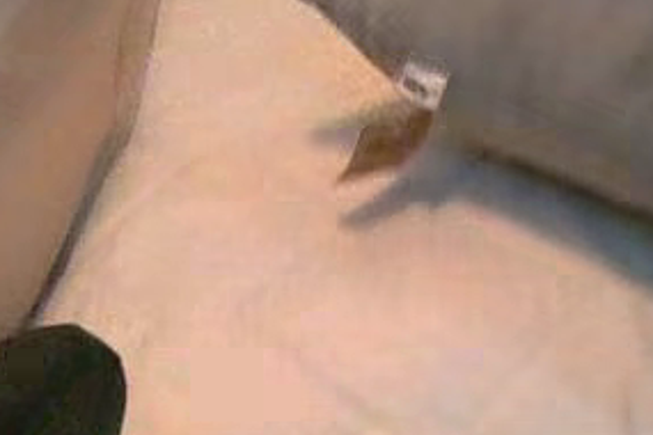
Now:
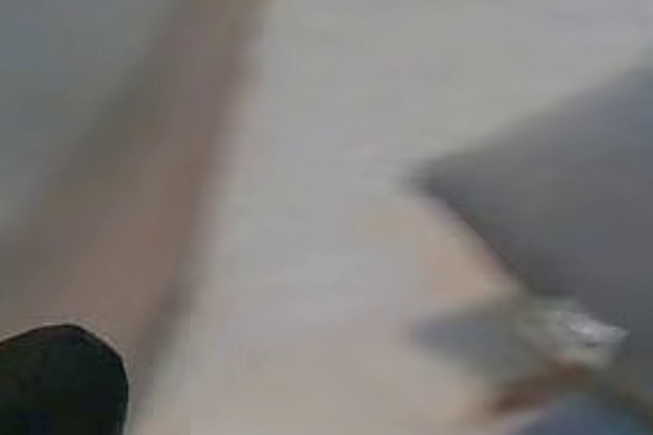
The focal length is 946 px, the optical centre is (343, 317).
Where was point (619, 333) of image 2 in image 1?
[444, 75]
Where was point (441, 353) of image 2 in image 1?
[333, 147]
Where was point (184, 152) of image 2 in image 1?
[113, 24]
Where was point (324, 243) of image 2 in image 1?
[237, 84]
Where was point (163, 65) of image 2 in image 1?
out of view
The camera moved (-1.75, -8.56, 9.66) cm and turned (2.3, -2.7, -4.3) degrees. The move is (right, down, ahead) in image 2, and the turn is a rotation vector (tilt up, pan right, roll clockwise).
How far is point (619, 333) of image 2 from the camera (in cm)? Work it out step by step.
In image 1: (444, 75)
Lens distortion: small
Without the rotation = (444, 75) rotated by (-2.3, 2.7, 4.3) degrees = (505, 123)
Parallax in y = 123 - 333 = -210 px
Pixels from centre = 123 - 317 = -194 px
Depth = (focal length * move down - pixels from centre * move ahead) / parallax = (946 * (-8.56) - (-194) * 9.66) / (-210) = (-8097.76 - (-1874.04)) / (-210) = -6223.72 / (-210) = 29.6 cm
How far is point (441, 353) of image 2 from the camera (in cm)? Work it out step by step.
In image 1: (333, 147)
Lens distortion: small
Without the rotation = (333, 147) rotated by (-2.3, 2.7, 4.3) degrees = (389, 187)
Parallax in y = 187 - 353 = -166 px
Pixels from centre = 187 - 317 = -130 px
Depth = (focal length * move down - pixels from centre * move ahead) / parallax = (946 * (-8.56) - (-130) * 9.66) / (-166) = (-8097.76 - (-1255.8)) / (-166) = -6841.96 / (-166) = 41.2 cm
